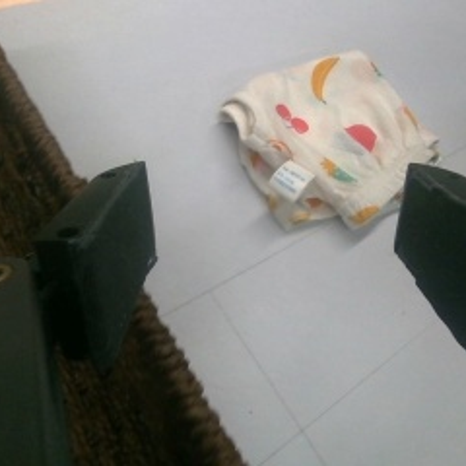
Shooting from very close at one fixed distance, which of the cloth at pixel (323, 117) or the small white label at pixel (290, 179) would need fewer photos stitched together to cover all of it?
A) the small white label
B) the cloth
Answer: A)
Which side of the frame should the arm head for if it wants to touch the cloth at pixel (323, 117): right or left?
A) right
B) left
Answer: A)
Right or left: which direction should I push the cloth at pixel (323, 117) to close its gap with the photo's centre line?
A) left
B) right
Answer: A)
